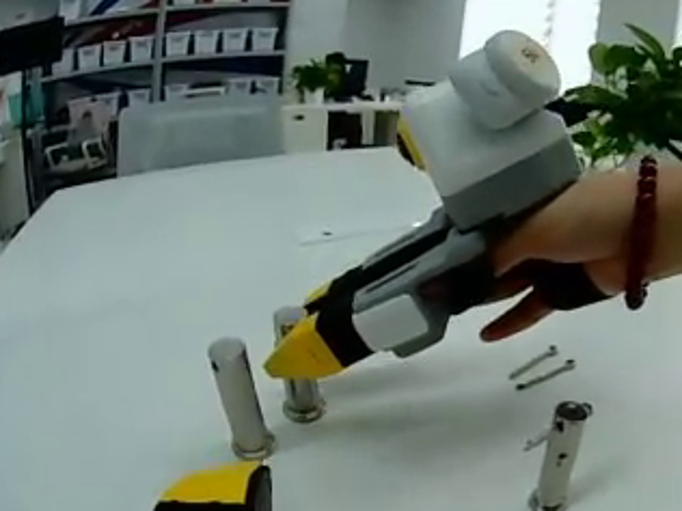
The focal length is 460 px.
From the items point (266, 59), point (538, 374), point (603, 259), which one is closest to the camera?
point (603, 259)

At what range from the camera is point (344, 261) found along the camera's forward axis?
18.63 inches

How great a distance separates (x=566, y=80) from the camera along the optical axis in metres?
2.885

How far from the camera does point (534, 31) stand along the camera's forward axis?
3.124 m

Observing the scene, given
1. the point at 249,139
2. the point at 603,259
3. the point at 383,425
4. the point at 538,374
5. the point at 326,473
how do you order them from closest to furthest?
the point at 603,259 < the point at 326,473 < the point at 383,425 < the point at 538,374 < the point at 249,139

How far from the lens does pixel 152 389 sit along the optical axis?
0.943 feet

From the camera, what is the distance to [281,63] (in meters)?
4.937

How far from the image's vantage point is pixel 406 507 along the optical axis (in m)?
0.192

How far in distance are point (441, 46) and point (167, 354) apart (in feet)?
15.418

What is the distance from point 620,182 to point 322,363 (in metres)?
0.161

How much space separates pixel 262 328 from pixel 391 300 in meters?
0.188

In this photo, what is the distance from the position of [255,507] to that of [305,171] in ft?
2.791

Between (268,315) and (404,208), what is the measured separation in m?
0.336

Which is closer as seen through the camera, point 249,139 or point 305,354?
point 305,354

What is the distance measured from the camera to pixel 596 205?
16.6cm

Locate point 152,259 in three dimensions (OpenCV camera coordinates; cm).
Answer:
(-22.5, 0.3, 50.3)

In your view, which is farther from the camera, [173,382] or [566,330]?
[566,330]

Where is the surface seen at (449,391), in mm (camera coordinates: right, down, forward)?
(65, 85, 270)

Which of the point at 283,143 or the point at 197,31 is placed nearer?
the point at 283,143

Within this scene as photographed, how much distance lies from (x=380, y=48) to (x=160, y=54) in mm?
2644

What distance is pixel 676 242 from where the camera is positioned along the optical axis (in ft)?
0.479

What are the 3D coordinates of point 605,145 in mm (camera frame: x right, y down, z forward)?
(473, -213, 721)

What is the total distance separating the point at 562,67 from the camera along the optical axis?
9.529 ft
